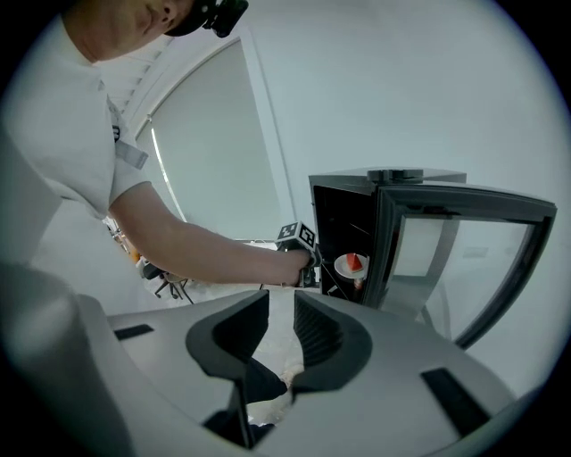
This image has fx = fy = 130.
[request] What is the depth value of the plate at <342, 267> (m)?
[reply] Around 0.541 m
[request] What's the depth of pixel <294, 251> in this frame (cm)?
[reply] Around 32.7 cm
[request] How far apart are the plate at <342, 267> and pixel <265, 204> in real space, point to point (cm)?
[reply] Around 90.0 cm
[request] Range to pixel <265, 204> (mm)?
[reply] Around 1233 mm
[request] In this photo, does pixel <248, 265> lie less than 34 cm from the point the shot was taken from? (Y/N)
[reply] Y
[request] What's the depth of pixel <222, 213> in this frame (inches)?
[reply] Around 58.3 in
